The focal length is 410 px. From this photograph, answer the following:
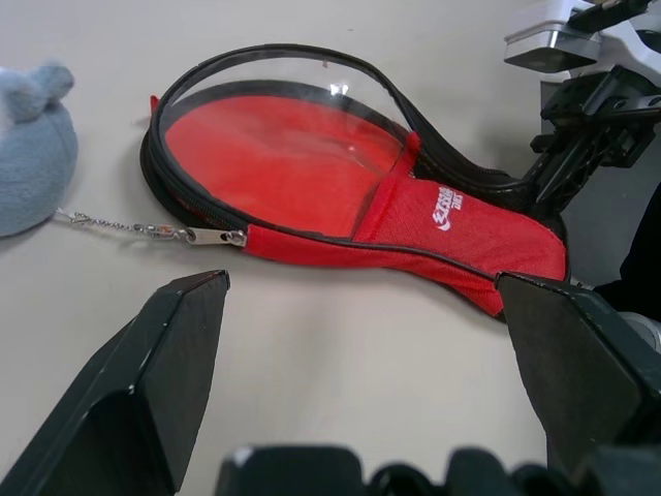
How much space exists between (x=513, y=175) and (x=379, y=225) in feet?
0.46

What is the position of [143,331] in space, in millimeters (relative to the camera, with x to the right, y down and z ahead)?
(-31, 13, 66)

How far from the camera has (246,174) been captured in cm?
22.4

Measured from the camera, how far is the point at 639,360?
61 mm

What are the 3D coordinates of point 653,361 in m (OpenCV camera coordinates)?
(0.049, 0.017, 0.061)

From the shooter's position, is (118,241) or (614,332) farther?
(118,241)

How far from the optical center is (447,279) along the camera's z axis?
0.702ft

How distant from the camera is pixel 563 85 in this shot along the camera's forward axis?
0.26 metres

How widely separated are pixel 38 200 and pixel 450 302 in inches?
8.29

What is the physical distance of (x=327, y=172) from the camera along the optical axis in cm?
23.8

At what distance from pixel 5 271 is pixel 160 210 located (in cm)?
7.3

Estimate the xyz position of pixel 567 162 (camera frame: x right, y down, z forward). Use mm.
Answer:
(147, -54, 251)

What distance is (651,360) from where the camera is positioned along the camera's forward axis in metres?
0.06

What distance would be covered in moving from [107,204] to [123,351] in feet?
0.58

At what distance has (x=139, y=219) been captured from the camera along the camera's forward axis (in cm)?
21.0

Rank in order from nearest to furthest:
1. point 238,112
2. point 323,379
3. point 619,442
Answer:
1. point 619,442
2. point 323,379
3. point 238,112

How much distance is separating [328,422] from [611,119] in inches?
9.00

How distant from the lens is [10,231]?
189 millimetres

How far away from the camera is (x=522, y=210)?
0.26 metres

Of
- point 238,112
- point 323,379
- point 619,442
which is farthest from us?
point 238,112

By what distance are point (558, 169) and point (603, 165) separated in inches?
1.42
